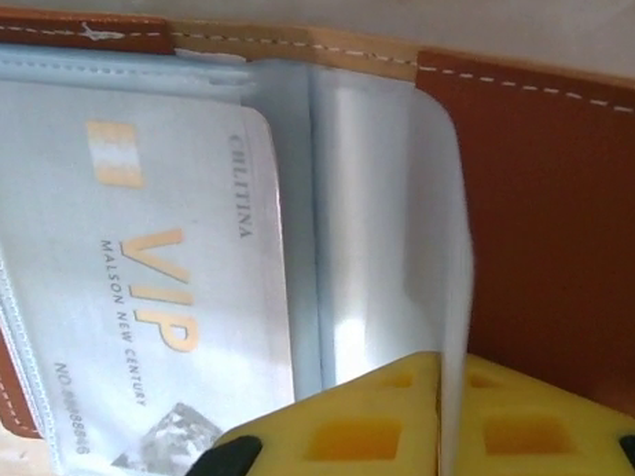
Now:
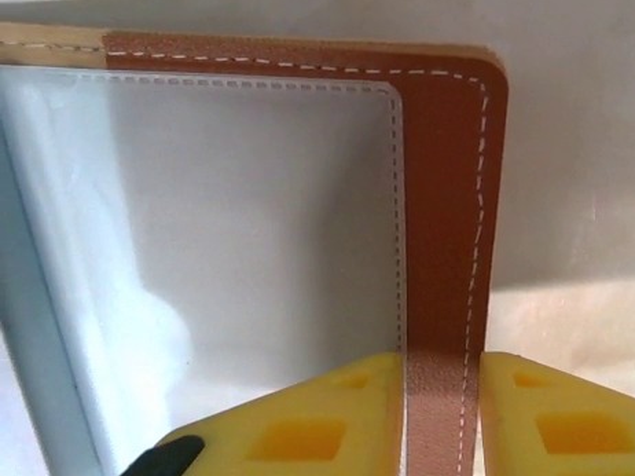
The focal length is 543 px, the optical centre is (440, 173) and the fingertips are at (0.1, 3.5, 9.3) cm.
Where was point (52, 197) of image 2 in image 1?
[344, 191]
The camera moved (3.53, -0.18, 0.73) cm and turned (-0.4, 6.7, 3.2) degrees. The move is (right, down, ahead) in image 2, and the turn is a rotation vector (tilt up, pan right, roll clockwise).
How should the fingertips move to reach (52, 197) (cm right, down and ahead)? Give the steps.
Match in image 1: (344, 191)
Lens distortion: small
Corrected for the turn = (344, 191) rotated by (0.4, -6.7, -3.2) degrees = (278, 195)
Disparity in x = 278 − 52 = 226 px
Pixels from centre = 278 − 440 = -162 px
Depth = (focal length × move right − pixels from centre × move ahead) ÷ disparity = (543 × 3.53 − (-162) × 0.73) ÷ 226 = (1916.79 − (-118.26)) ÷ 226 = 2035.05 ÷ 226 = 9.0 cm
Right of the camera = (x − centre x) × depth ÷ focal length = (52 − 440) × 9.0 ÷ 543 = -6.4 cm
Down from the camera = (y − centre y) × depth ÷ focal length = (197 − 173) × 9.0 ÷ 543 = 0.4 cm
From the fingertips = (right, down, depth) − fingertips = (-6.4, 0.4, 9.0) − (0.1, 3.5, 9.3) = (-6.5, -3.1, -0.3) cm
Between the fingers? no
